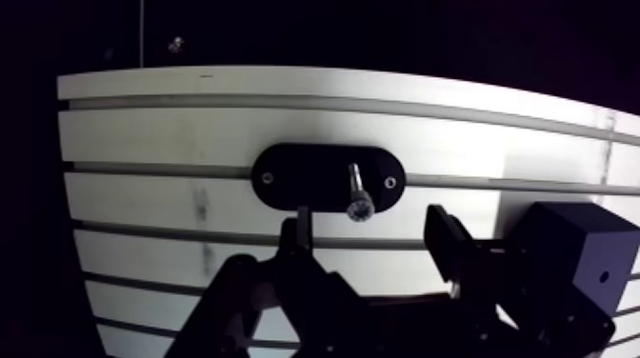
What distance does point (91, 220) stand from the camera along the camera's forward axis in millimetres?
263

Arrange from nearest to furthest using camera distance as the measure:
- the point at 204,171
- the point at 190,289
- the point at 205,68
the point at 205,68, the point at 204,171, the point at 190,289

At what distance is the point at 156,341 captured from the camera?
0.965 feet

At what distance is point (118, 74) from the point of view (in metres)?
0.234

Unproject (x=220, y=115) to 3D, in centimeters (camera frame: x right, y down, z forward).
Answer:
(-5.8, -4.6, 24.2)

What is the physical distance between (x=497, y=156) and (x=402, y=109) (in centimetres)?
8.3

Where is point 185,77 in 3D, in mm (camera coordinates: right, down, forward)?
(-83, -73, 235)

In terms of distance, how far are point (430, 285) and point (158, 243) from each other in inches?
8.60

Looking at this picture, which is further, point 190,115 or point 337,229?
point 337,229

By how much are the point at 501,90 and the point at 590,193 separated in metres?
0.140

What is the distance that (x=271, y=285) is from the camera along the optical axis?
0.125 meters

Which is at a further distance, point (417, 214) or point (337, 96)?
point (417, 214)

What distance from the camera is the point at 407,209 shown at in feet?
0.847

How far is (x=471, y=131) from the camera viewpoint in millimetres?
243

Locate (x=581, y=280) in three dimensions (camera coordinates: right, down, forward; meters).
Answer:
(0.196, 0.069, 0.199)

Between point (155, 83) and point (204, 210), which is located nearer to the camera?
point (155, 83)

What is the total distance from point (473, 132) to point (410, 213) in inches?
2.97

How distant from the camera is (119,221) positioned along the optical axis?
26.2 cm

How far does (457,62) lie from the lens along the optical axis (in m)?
0.232

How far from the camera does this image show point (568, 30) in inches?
8.71

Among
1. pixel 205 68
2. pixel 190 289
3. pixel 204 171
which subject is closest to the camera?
pixel 205 68

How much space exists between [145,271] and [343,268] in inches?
6.32

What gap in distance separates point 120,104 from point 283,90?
0.124 metres
